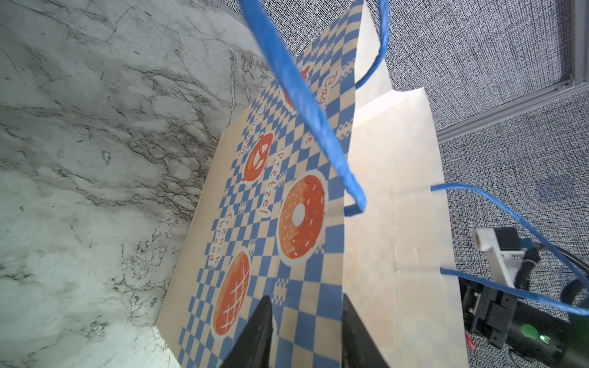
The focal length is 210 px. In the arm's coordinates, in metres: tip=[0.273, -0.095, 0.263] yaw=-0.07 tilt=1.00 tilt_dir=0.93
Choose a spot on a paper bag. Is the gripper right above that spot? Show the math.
Paper bag: pixel (264, 242)
Where the gripper would land: (300, 301)
Offset right in the image ~ 0.002 m
Offset up in the image ~ 0.026 m
Image right, in the arm's axes = (cos(yaw), sin(yaw)) = (cos(-0.07), sin(-0.07)) = (0.998, -0.070)
Image up, in the arm's axes = (-sin(yaw), cos(yaw)) = (0.070, 0.998)
Move = offset right * image right + offset up * image up = 0.002 * (0.998, -0.070) + 0.026 * (0.070, 0.998) = (0.004, 0.026) m
Target = tip + move = (0.273, -0.095) + (0.004, 0.026) = (0.277, -0.069) m
Distance to move = sqrt(0.004**2 + 0.026**2) = 0.026 m
Lined up (within 0.02 m)? 0.026 >= 0.02, so no
